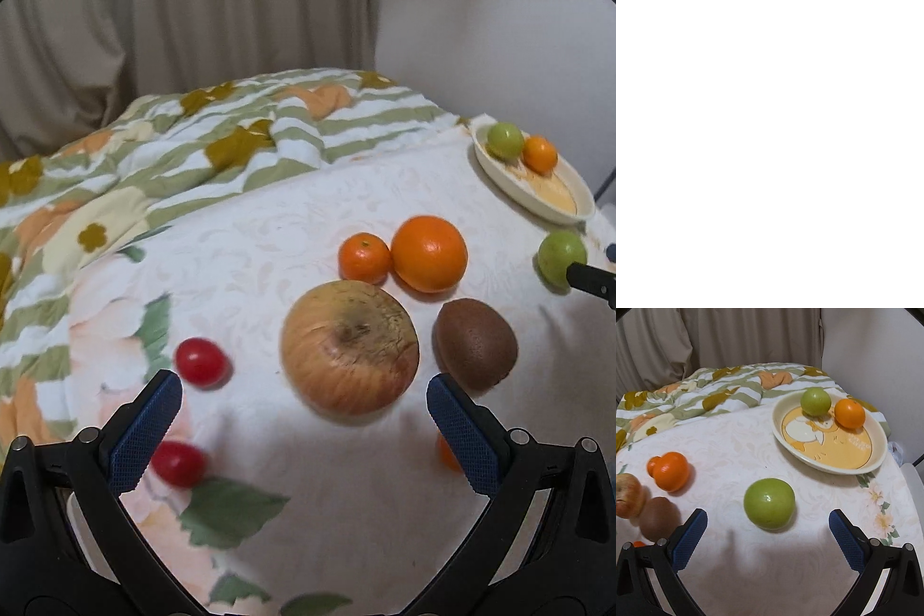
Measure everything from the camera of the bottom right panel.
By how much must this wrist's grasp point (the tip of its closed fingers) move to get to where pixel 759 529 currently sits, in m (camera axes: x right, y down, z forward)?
(-0.010, 0.031, 0.021)

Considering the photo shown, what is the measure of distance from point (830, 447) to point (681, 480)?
0.218 m

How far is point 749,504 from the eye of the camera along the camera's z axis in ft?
0.414

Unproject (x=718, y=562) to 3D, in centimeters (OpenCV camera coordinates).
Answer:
(-5.6, 10.9, 12.4)

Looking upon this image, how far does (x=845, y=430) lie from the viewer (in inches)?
9.08

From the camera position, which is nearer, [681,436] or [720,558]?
[720,558]

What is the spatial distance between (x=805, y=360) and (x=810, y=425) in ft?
4.329

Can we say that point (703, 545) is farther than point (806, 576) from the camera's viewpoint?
Yes

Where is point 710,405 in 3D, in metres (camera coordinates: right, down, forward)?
(-0.275, -0.265, 0.604)

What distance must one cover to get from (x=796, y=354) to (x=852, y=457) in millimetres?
1359

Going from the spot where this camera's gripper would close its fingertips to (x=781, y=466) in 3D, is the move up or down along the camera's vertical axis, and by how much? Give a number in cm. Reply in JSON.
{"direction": "up", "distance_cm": 3.7}

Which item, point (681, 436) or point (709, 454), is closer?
point (709, 454)

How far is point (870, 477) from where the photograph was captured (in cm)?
18.0

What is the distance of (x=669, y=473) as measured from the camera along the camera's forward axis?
15.4 cm

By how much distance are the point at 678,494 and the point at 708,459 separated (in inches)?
2.77

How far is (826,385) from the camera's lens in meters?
0.701

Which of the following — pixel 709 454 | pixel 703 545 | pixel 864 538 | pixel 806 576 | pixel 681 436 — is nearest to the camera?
pixel 864 538

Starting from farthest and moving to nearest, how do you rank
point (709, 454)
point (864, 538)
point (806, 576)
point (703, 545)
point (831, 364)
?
point (831, 364)
point (709, 454)
point (703, 545)
point (806, 576)
point (864, 538)

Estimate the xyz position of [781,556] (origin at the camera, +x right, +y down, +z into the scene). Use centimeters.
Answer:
(1.2, 9.8, 12.9)

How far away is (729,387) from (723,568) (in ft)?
2.681

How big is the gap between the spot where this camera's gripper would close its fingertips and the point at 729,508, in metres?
0.060

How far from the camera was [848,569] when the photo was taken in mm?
111

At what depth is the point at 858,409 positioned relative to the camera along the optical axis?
198mm

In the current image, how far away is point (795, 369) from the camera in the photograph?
2.683 ft

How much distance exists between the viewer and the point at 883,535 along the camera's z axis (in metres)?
0.127

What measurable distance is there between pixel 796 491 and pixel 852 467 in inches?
3.55

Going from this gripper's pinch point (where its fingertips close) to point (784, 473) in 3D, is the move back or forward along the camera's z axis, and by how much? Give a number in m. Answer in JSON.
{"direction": "forward", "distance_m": 0.063}
